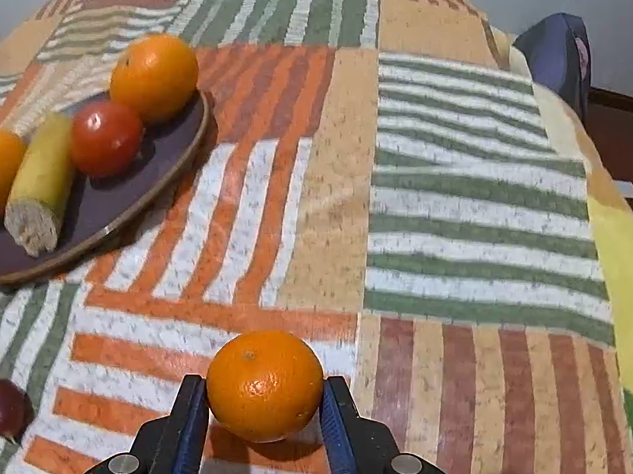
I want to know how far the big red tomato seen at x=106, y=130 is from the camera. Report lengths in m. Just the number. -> 0.203
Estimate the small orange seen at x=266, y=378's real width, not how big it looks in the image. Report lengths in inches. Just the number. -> 1.3
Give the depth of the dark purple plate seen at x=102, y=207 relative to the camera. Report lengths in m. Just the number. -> 0.213
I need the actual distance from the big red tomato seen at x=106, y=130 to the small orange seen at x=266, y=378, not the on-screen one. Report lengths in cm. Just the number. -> 17.3
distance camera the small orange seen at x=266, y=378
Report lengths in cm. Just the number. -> 10.7
